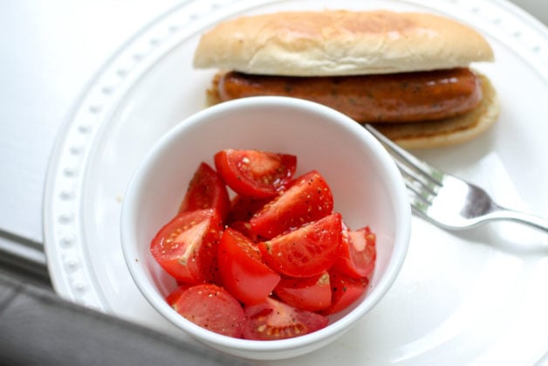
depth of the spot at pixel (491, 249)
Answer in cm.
About 42.8 centimeters from the camera.
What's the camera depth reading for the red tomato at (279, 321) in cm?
It's about 37.4 centimeters away.
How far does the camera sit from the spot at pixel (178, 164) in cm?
Approximately 41.6 centimeters.
